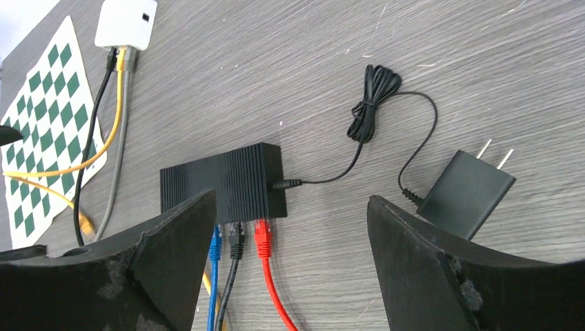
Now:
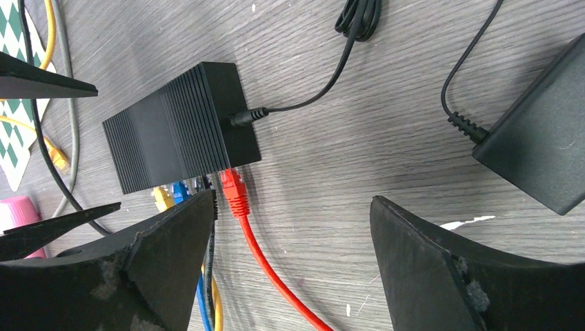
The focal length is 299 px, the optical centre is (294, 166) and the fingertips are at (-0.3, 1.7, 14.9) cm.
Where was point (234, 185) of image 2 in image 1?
[265, 232]
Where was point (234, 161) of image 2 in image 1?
[270, 213]
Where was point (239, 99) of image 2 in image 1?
[278, 172]
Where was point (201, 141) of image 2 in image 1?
[247, 195]
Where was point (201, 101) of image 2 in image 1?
[255, 166]
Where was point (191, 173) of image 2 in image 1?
[232, 219]
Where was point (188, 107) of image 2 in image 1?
[243, 169]
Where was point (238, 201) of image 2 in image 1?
[264, 245]
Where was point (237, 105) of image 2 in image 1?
[277, 176]
